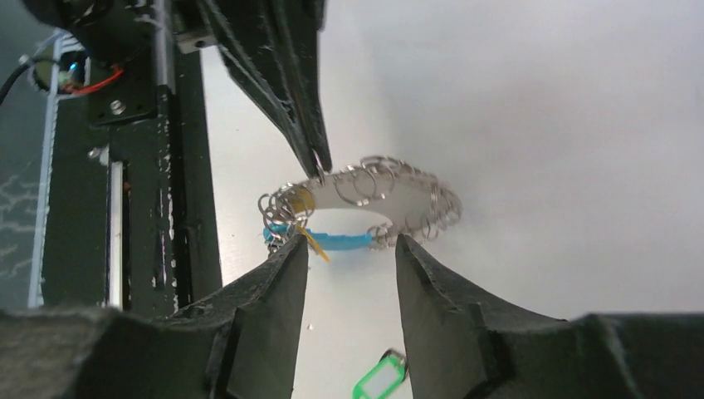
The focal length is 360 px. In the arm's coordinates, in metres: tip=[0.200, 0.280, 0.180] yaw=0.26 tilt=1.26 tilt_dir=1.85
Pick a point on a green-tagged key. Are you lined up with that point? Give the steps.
Green-tagged key: at (384, 378)
Spot straight below the gripper: (361, 291)
Gap right in the picture ≈ 0.018 m
Gap up in the picture ≈ -0.069 m
Picture right, in the arm's axes = (cos(yaw), sin(yaw)) = (cos(0.26), sin(0.26)) = (0.966, 0.257)
Picture up, in the arm's axes = (-sin(yaw), cos(yaw)) = (-0.257, 0.966)
Move = gap right × picture right + gap up × picture up = 0.018 × (0.966, 0.257) + (-0.069) × (-0.257, 0.966) = (0.035, -0.062) m
New position = tip + move = (0.200, 0.280) + (0.035, -0.062) = (0.235, 0.218) m
Distance to move = √(0.035² + (-0.062)²) = 0.071 m
Lined up (within 0.02 m)? 0.071 ≥ 0.02, so no
